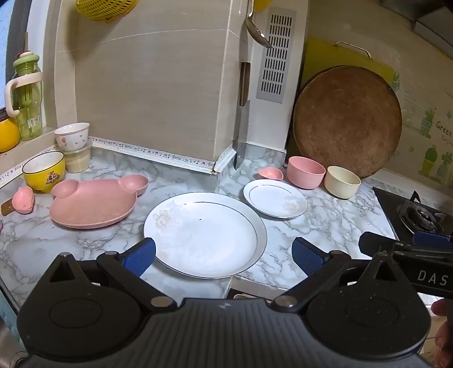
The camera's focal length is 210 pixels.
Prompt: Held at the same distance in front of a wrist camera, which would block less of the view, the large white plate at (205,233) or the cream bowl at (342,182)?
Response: The cream bowl.

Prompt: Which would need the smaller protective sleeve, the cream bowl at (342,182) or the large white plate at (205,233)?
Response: The cream bowl.

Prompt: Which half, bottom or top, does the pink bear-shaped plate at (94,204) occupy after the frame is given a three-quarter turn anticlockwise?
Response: Top.

